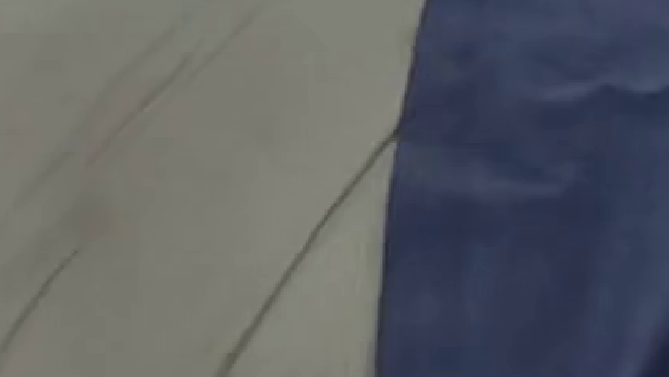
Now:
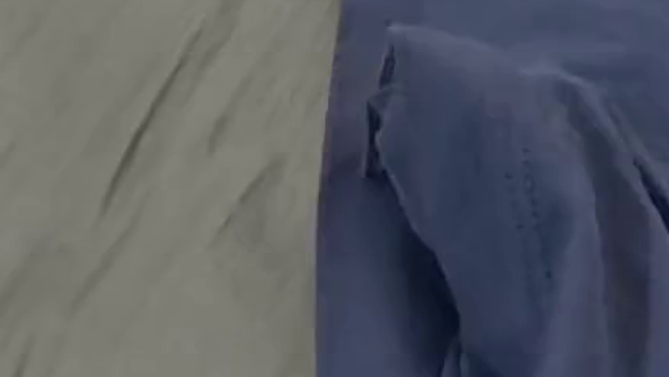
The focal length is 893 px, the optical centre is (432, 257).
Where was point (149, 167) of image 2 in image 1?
out of view
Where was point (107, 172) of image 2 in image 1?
out of view
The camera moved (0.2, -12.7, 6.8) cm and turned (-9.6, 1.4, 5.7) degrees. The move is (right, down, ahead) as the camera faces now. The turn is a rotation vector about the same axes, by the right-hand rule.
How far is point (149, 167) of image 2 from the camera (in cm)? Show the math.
Same point in image 1: out of view, so can't triangulate
Depth by eye: about 21.6 cm
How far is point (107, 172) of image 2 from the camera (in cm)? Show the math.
Same point in image 1: out of view, so can't triangulate
Depth by eye: about 21.6 cm
